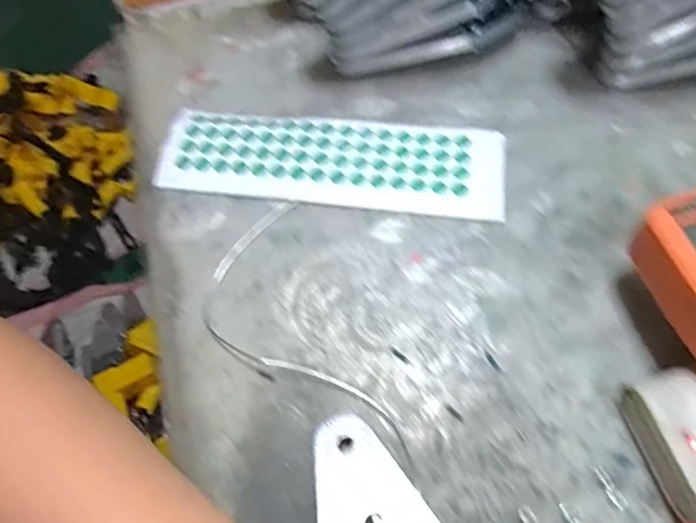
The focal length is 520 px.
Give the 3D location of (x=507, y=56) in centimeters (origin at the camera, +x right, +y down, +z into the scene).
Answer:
(11.8, -15.1, 38.8)

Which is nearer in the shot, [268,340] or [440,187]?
[268,340]

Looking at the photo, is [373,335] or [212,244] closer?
[373,335]

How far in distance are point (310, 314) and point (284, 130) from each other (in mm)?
135

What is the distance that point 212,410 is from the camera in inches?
10.85

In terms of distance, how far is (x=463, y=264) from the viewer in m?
0.308

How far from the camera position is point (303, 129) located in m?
0.360

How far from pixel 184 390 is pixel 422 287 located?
14.3cm

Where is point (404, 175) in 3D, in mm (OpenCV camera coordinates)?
(36, -56, 338)

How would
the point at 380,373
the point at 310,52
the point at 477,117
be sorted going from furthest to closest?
the point at 310,52
the point at 477,117
the point at 380,373

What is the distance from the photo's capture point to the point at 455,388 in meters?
0.274

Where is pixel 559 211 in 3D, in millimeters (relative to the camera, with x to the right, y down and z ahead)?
(129, -30, 321)

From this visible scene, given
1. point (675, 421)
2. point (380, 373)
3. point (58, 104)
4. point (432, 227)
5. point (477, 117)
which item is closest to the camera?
point (675, 421)

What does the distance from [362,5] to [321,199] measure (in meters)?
0.129

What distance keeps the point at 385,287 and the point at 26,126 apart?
1190mm

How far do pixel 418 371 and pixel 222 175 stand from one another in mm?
179

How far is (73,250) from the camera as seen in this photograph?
1.225 meters

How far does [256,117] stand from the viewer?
14.49 inches

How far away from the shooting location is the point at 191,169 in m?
0.349

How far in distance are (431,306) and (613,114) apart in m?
0.193

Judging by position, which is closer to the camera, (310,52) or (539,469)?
(539,469)

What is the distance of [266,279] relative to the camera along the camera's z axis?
12.22 inches

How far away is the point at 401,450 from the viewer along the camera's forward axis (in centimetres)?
25.9
